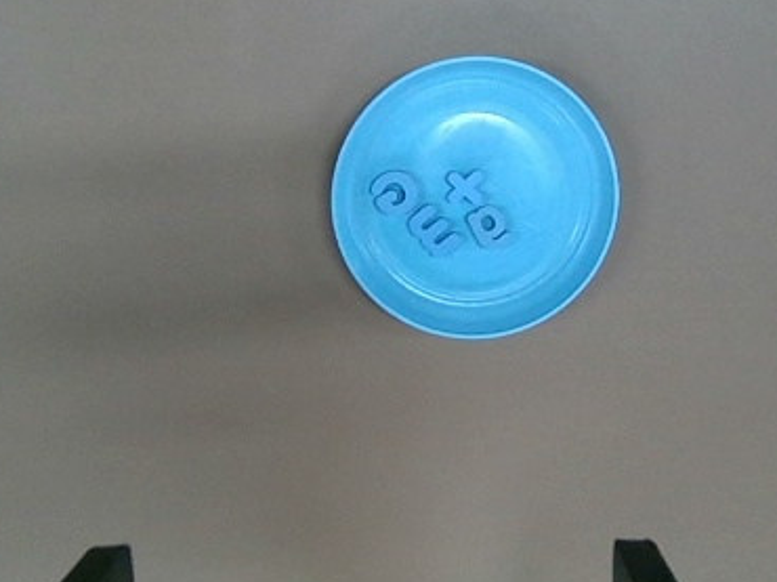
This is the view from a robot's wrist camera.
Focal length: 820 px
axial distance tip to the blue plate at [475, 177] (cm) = 41.7
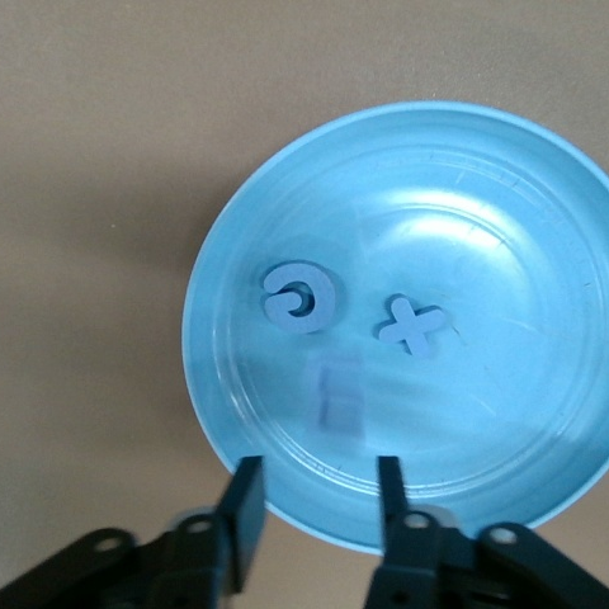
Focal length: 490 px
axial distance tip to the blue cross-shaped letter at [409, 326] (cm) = 5.6
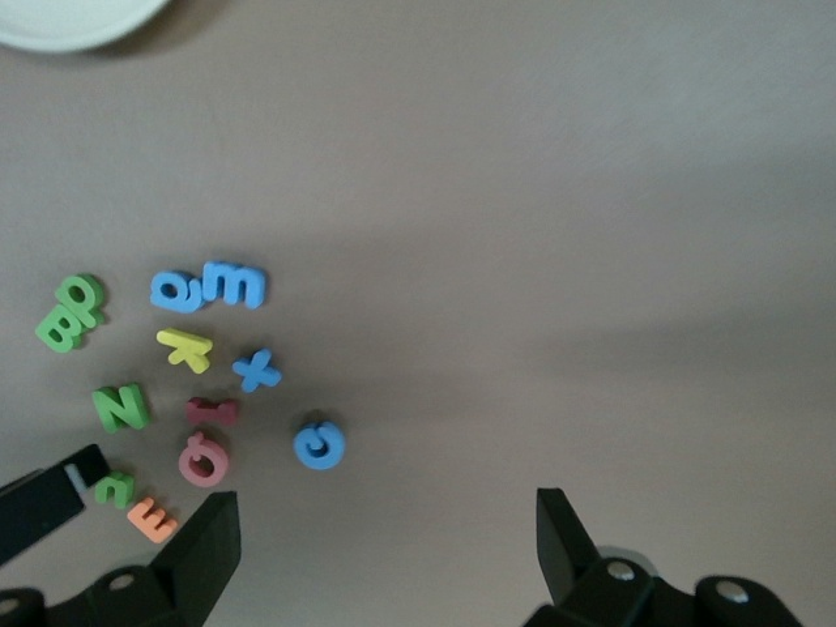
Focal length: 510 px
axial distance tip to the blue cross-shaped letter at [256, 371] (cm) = 15.8
